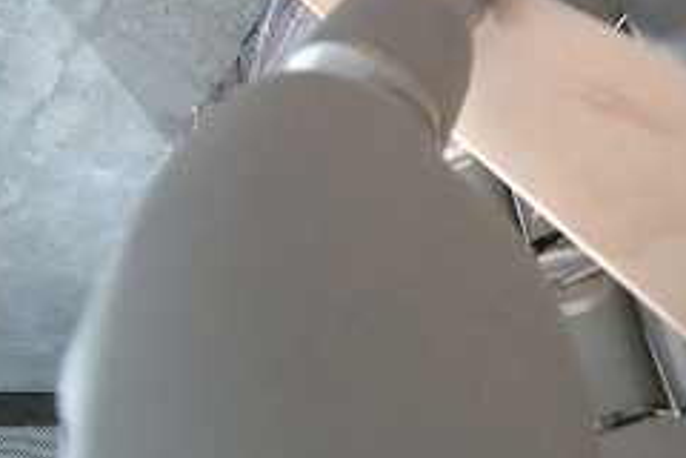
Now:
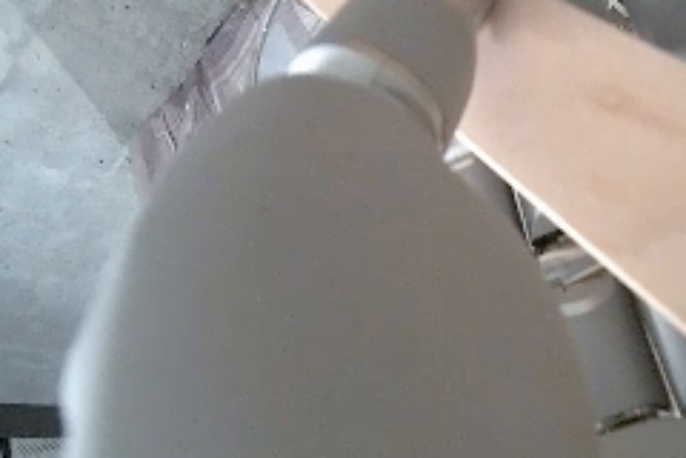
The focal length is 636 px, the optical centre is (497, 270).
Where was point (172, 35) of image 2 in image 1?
[212, 36]
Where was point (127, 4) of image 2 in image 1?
[168, 7]
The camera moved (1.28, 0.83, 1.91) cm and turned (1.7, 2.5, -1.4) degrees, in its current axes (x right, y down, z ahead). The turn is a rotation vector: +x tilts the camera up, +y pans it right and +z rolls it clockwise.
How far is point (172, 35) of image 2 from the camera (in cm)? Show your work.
In image 1: (212, 36)
Lens distortion: small, but non-square pixels can throw off triangulation
Depth by eye ≈ 101.4 cm
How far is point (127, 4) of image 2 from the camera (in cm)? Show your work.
In image 1: (168, 7)
Lens distortion: small, but non-square pixels can throw off triangulation
Depth by eye ≈ 95.5 cm
